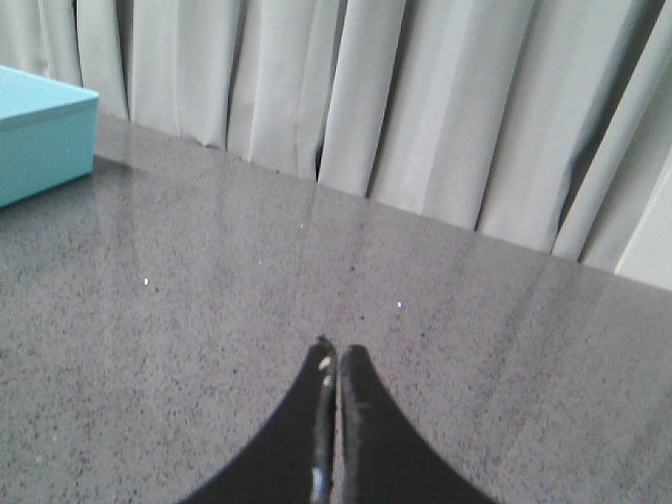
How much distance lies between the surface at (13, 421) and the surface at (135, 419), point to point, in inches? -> Close to 2.9 in.
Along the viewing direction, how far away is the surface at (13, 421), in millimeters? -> It's 333 mm away.
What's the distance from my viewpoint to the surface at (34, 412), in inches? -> Roughly 13.5 in from the viewpoint.
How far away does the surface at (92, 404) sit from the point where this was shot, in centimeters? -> The camera is 35.5 cm from the surface at (92, 404).
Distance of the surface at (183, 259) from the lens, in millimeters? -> It's roughly 534 mm from the lens.
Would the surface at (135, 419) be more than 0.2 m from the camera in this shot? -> yes
